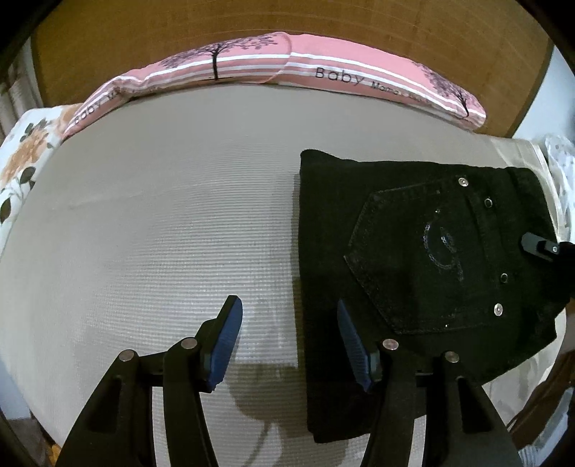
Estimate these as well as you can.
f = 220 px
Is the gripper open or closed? The gripper is open.
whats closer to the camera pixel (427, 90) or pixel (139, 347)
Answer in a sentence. Out of pixel (427, 90) and pixel (139, 347), closest to the camera is pixel (139, 347).
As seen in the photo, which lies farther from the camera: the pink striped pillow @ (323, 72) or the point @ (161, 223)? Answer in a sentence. Of the pink striped pillow @ (323, 72) and the point @ (161, 223), the one sitting further away is the pink striped pillow.
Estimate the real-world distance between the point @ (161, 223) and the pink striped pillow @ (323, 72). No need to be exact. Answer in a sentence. The point @ (161, 223) and the pink striped pillow @ (323, 72) sit about 38 cm from each other.
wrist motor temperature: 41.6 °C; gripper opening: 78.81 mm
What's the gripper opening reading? 78.81 mm
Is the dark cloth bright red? No, it's black.
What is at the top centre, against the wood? It is a pink striped fabric item, like a pillow, with writing on it.
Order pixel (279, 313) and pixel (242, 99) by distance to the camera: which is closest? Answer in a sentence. Of pixel (279, 313) and pixel (242, 99), the one in front from the camera's view is pixel (279, 313).
